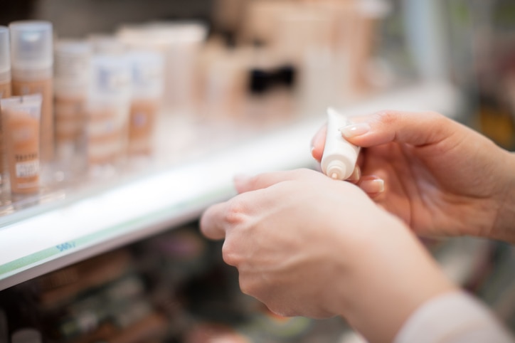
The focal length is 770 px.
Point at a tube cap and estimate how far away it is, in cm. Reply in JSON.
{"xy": [31, 45], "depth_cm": 62.2}
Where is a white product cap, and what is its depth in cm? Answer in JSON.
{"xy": [72, 66], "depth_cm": 67.7}
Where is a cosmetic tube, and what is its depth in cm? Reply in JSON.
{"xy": [35, 72], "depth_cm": 63.2}
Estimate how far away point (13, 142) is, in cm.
61.4
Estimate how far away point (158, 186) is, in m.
0.682
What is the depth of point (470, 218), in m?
0.663
